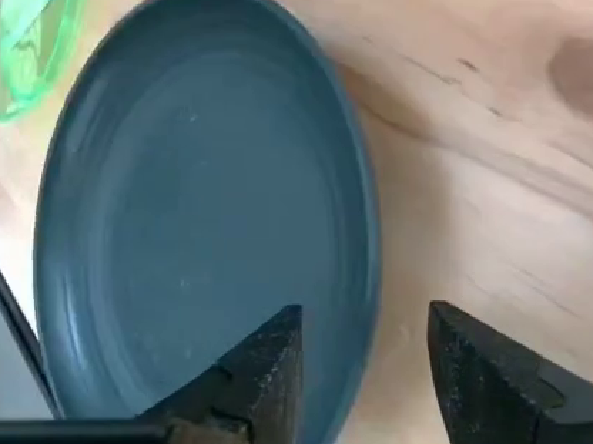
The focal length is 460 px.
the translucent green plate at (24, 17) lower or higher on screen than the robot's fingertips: Higher.
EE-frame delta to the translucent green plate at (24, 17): 218 millimeters left / 92 millimeters up / 255 millimeters forward.
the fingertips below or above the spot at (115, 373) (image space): Above.
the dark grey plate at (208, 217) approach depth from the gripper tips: 82 millimeters.
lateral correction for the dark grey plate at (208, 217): 57 millimeters left.
